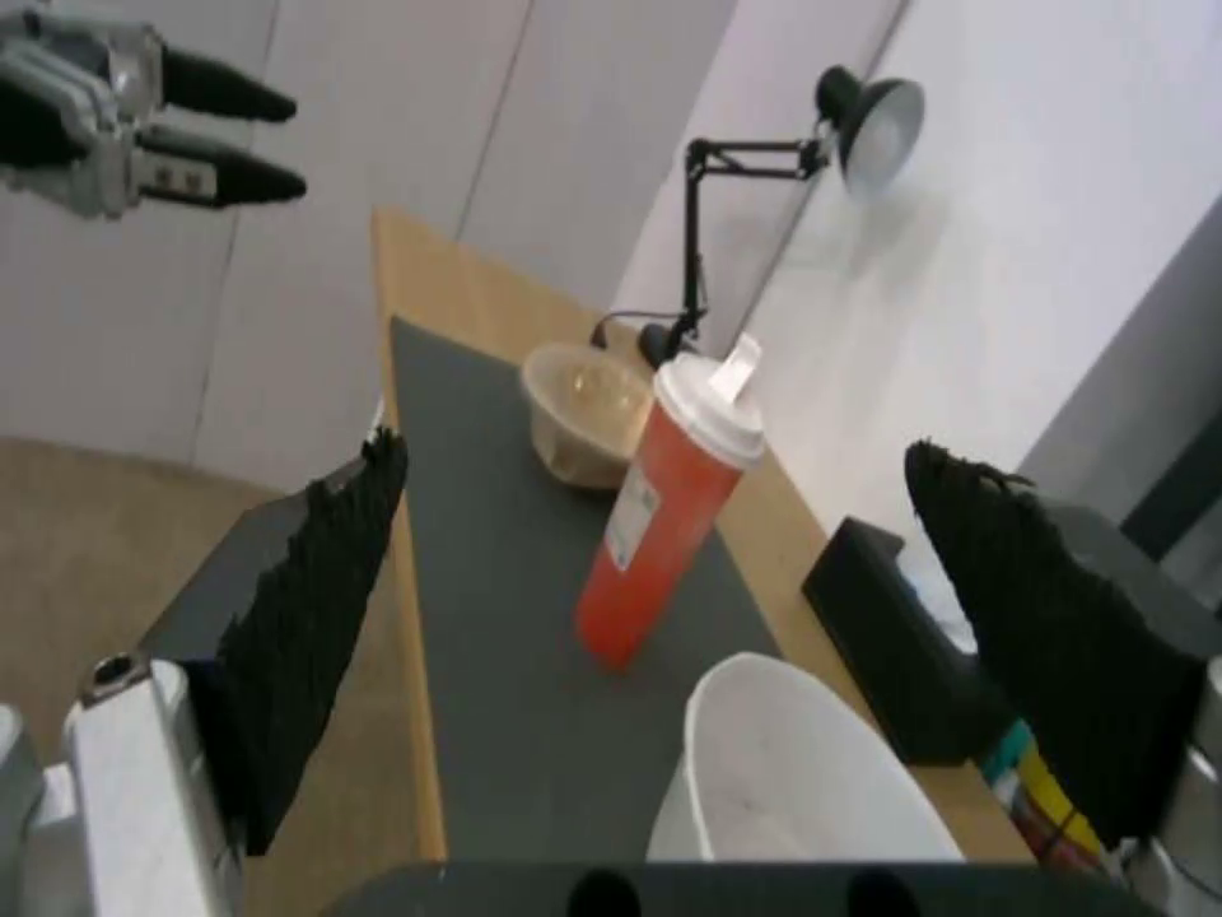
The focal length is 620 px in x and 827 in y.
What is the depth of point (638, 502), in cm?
45.2
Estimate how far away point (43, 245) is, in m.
1.090
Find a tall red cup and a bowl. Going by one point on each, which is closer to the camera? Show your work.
Tall red cup: at (702, 437), depth ≈ 41.9 cm
Bowl: at (592, 403), depth ≈ 71.2 cm
Depths: 41.9 < 71.2
Answer: tall red cup
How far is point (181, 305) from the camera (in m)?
1.219
